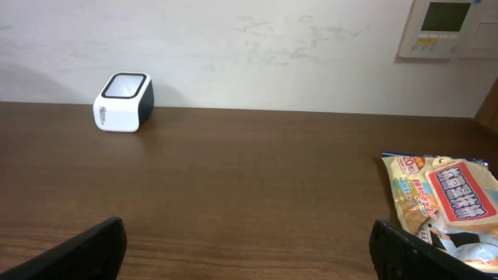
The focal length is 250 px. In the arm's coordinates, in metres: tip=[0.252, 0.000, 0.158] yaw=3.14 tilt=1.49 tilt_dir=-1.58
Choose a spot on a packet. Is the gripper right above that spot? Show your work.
Packet: at (443, 187)
Where the gripper would land: below the picture
Error right in the picture ≈ 0.255 m
Error up in the picture ≈ 0.185 m
Picture right, in the arm's axes = (cos(yaw), sin(yaw)) = (cos(3.14), sin(3.14)) = (-1.000, 0.002)
Picture up, in the arm's axes = (-sin(yaw), cos(yaw)) = (-0.002, -1.000)
Move = error right × picture right + error up × picture up = 0.255 × (-1.000, 0.002) + 0.185 × (-0.002, -1.000) = (-0.255, -0.184) m
New position = tip + move = (0.252, 0.000) + (-0.255, -0.184) = (-0.003, -0.184) m
Length of the move = √((-0.255)² + (-0.184)²) = 0.314 m
Lined up (within 0.02 m)? 0.314 ≥ 0.02, so no
